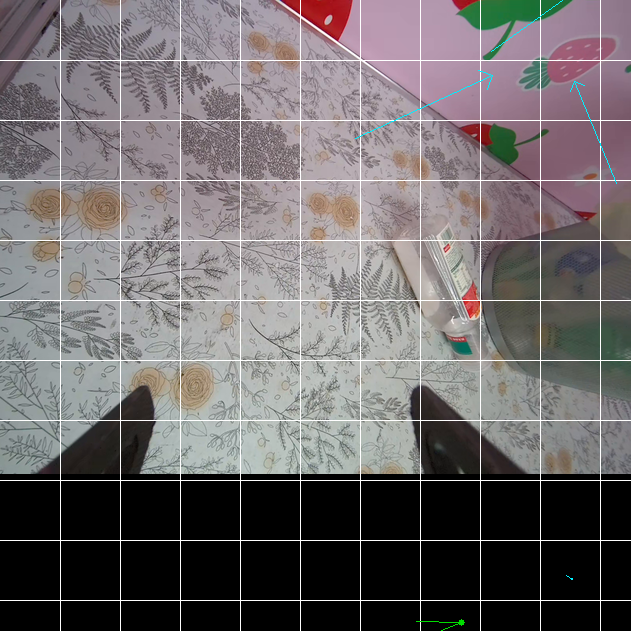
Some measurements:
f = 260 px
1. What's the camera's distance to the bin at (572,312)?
37.1 cm
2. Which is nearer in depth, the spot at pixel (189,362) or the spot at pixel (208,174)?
the spot at pixel (189,362)
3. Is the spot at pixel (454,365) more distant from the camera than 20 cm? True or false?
true
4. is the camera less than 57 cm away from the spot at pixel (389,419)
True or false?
true
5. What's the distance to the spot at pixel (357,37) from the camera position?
45.0 cm
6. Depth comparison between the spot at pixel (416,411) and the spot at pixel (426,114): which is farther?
the spot at pixel (426,114)
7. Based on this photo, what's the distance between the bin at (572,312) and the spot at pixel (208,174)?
47.5 cm
